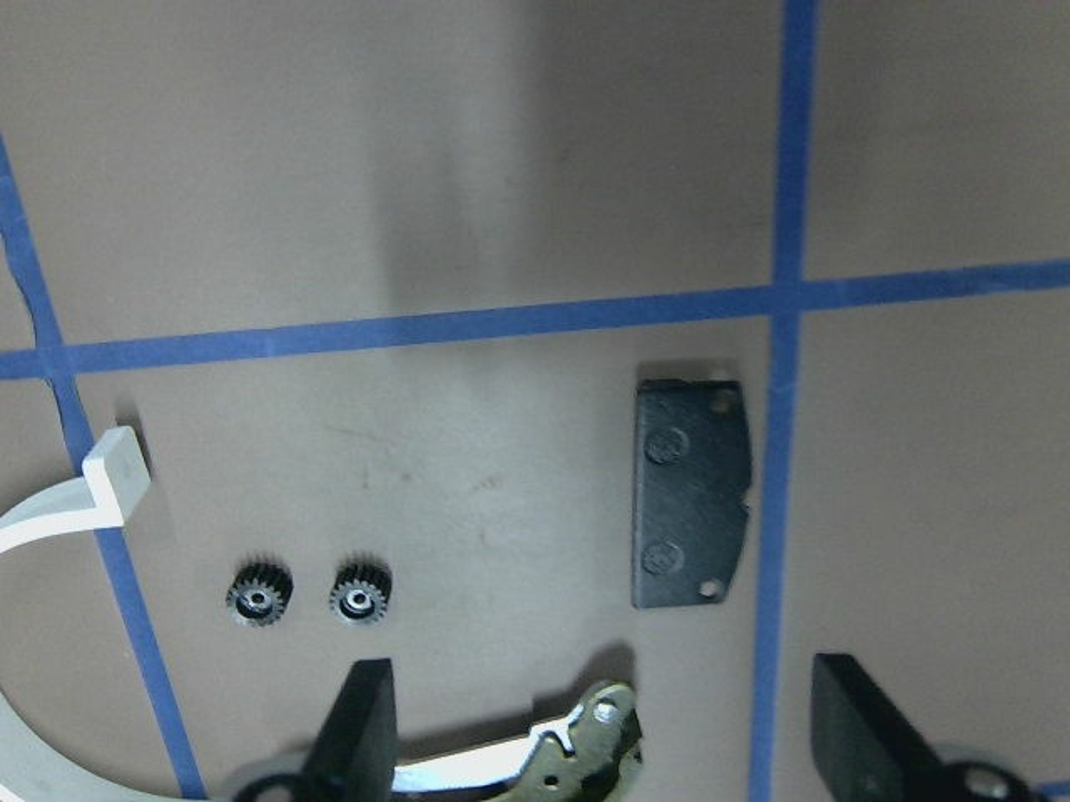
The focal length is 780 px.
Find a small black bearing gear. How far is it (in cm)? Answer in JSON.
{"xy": [258, 597], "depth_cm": 28.6}
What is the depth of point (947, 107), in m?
0.235
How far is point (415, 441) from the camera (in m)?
0.271
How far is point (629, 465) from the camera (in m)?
0.277
